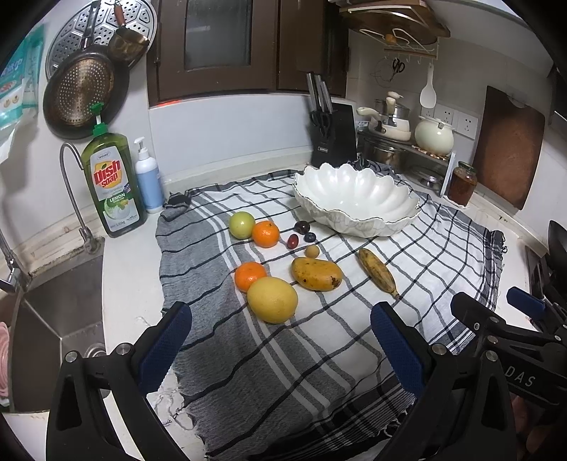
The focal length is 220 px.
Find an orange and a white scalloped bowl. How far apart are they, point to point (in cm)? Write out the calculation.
Orange: at (248, 272), depth ≈ 28.6 cm
White scalloped bowl: at (359, 204), depth ≈ 50.8 cm
Gap across the image ≈ 27.0 cm
Depth gap = 50.8 - 28.6 = 22.2 cm
Total distance = √(gap across the image² + depth gap²) = √(27.0² + 22.2²) = 35.0 cm
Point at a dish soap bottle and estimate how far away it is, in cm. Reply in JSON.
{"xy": [107, 160], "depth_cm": 30.1}
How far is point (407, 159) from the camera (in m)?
0.72
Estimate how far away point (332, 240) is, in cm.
39.8
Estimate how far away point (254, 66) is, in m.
0.48
